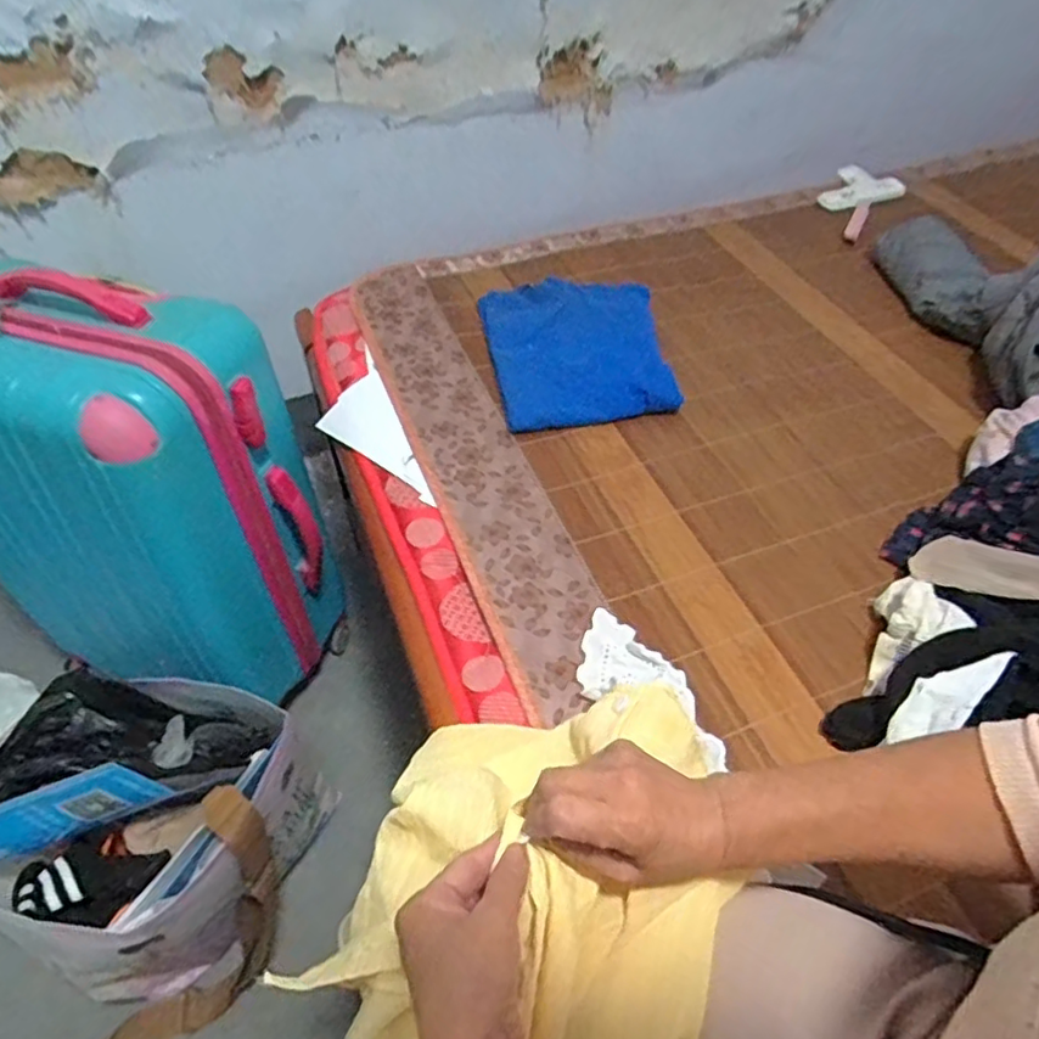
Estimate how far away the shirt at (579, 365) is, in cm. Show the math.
Edge pixels: (495, 374), (657, 333)
Physical size ≈ 22.3 cm
Size in the image = √((657 - 495)² + (374 - 333)²) = 167 px
Focal length ≈ 710 px
Distance = focal length · physical size / size in the image = 710 · 22.3 / 167 = 94.8 cm
